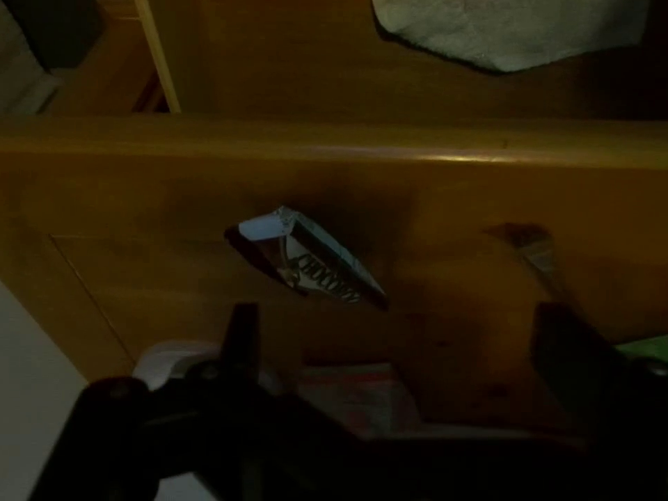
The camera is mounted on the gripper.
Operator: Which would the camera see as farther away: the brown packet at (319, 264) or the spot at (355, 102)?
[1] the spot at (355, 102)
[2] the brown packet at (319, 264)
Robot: 1
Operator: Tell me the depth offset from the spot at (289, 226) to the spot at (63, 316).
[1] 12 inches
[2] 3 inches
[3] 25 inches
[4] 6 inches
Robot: 4
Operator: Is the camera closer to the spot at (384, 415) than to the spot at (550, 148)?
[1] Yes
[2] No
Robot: 2
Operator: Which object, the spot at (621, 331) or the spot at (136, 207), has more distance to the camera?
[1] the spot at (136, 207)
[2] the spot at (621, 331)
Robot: 2
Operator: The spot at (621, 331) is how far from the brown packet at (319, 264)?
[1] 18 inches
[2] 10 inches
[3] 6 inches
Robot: 2
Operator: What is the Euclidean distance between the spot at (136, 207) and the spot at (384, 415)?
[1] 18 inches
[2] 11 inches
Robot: 2
